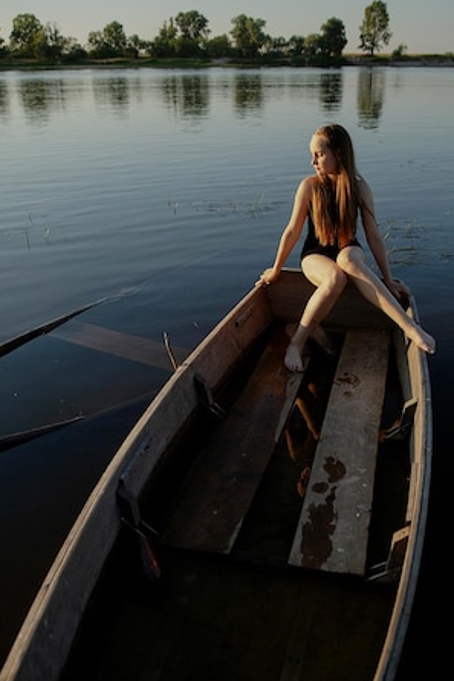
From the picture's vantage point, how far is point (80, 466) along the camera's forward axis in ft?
17.6

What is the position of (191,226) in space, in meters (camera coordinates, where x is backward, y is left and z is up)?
(-13.07, 0.75, 2.42)

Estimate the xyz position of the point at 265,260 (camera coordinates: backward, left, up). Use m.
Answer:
(-10.88, -0.69, 1.43)

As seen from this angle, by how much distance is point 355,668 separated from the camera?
2.90 meters

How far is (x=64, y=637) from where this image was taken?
2795 millimetres

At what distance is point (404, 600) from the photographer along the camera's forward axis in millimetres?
2570

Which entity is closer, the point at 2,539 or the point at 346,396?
the point at 2,539

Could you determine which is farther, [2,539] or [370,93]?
[370,93]

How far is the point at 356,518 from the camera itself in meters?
3.85

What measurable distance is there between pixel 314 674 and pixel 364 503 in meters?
1.35

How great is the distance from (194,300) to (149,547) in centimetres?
613

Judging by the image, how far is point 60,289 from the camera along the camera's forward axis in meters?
9.80

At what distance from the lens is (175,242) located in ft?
39.8

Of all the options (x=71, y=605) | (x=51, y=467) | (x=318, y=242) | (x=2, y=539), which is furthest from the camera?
(x=318, y=242)

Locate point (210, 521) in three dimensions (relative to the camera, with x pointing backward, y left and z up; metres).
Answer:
(-3.93, 0.11, -1.20)

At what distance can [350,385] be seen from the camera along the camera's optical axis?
5733 millimetres

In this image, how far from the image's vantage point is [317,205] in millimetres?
6077

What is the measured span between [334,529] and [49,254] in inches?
357

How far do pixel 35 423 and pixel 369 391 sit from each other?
3283 millimetres

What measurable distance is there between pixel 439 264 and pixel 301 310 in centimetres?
431

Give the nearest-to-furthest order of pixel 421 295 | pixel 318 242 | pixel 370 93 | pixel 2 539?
pixel 2 539 → pixel 318 242 → pixel 421 295 → pixel 370 93

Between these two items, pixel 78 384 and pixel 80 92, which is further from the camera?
pixel 80 92

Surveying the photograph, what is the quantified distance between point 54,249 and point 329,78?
6782 cm
